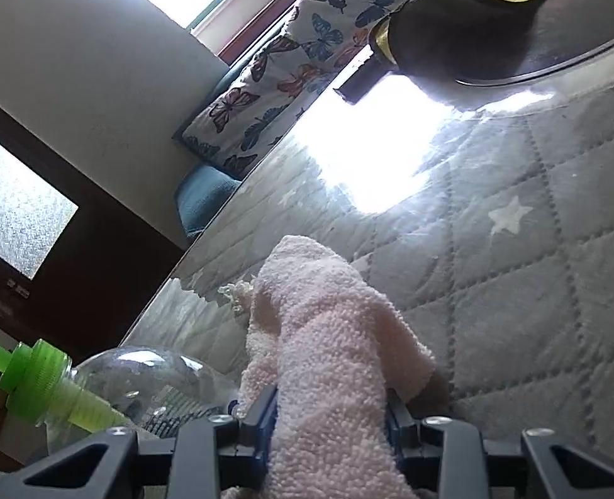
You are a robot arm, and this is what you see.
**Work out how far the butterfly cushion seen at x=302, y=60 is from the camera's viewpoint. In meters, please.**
The camera is 1.81 metres from the butterfly cushion seen at x=302, y=60.

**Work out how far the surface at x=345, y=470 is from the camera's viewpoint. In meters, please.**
The camera is 0.09 metres from the surface at x=345, y=470.

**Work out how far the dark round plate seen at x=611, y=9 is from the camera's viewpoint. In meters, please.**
The camera is 0.25 metres from the dark round plate seen at x=611, y=9.

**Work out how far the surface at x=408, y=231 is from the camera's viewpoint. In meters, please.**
The camera is 0.26 metres from the surface at x=408, y=231.

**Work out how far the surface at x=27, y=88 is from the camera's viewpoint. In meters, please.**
The camera is 1.72 metres from the surface at x=27, y=88.

